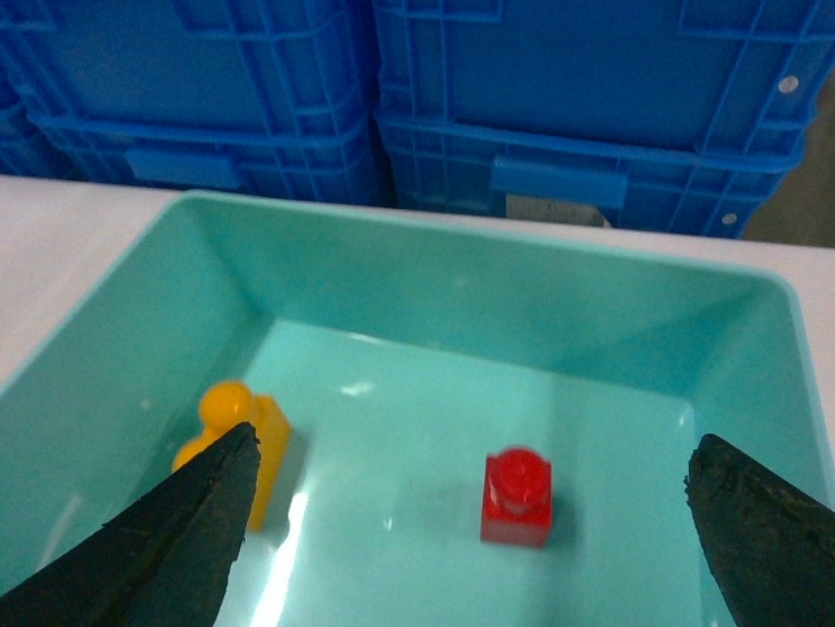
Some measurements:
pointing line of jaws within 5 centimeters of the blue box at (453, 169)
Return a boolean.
True

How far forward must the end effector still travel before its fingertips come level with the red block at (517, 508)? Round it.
The along-axis distance from the fingertips to the red block at (517, 508) works out to 0.08 meters.

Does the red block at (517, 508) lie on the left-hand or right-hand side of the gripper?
Relative to the gripper, the red block at (517, 508) is on the right.

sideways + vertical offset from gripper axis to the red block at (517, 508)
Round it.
To center the red block at (517, 508) on the tool axis, the gripper moves 0.03 meters right and 0.11 meters down.

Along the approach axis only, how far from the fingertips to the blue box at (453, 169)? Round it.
The approach-axis offset between the TCP and the blue box at (453, 169) is 0.36 meters.

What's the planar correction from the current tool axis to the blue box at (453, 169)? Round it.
Aligning the claw with the blue box at (453, 169) in gripper coordinates takes 0.01 meters right and 0.03 meters down.

